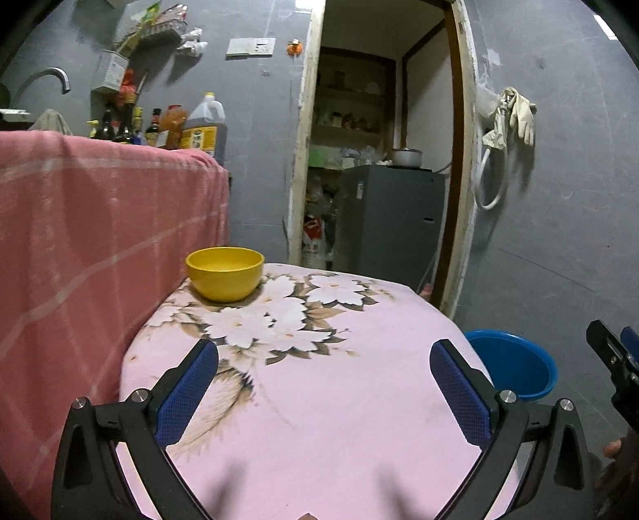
Nearer to camera: the grey cabinet seen at <385, 223>, or the pink flowered tablecloth seen at <320, 403>? Answer: pink flowered tablecloth
The yellow bowl seen at <225, 273> and the bucket seen at <512, 368>: which one is nearer to the camera? Answer: yellow bowl
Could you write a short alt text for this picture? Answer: A gripper reaches over a table with a floral cloth and a bowl on it, in a room with grey walls.
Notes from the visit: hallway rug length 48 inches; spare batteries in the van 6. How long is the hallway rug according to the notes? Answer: The notes give the hallway rug's length as 48 inches.
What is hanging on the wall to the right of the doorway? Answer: Pale gloves and a white hose
How much further from the lens than the spot at pixel <312, 443> is the spot at pixel <435, 243> in centimeters? Answer: 118.0
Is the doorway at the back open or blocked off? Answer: The doorway is open, showing the room behind it.
